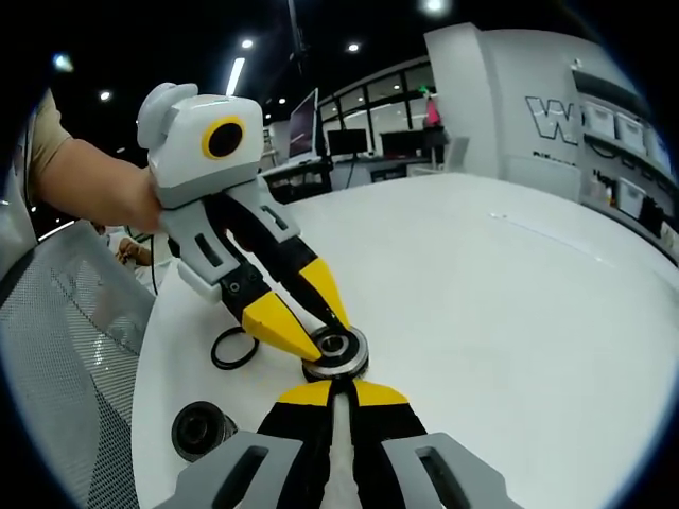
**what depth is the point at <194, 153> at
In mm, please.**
80 mm

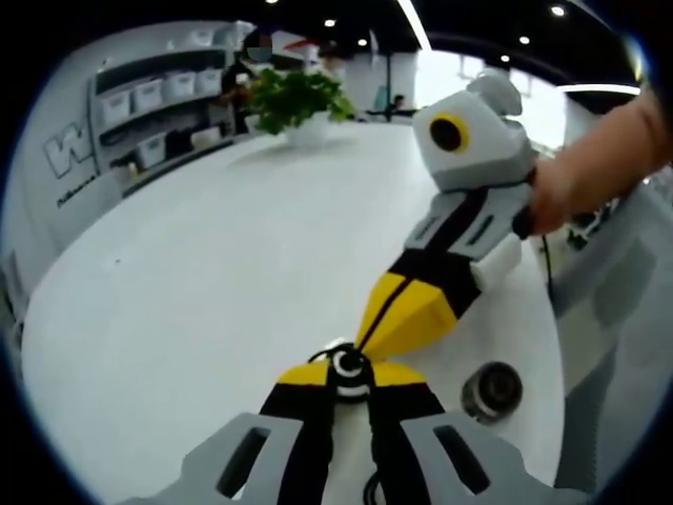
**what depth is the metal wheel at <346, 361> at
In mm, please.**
123 mm

